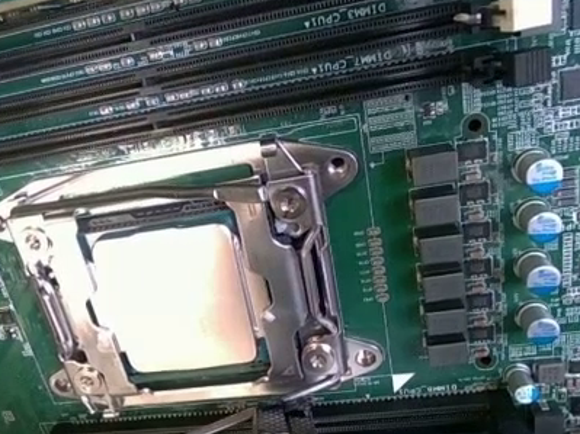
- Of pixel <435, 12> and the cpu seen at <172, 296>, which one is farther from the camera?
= cpu seen at <172, 296>
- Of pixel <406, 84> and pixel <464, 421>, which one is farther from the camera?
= pixel <464, 421>
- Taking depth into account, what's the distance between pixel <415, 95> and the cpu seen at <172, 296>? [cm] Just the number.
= 7.8
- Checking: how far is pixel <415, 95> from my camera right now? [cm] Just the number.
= 13.4
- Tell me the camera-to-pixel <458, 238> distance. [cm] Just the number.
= 14.0
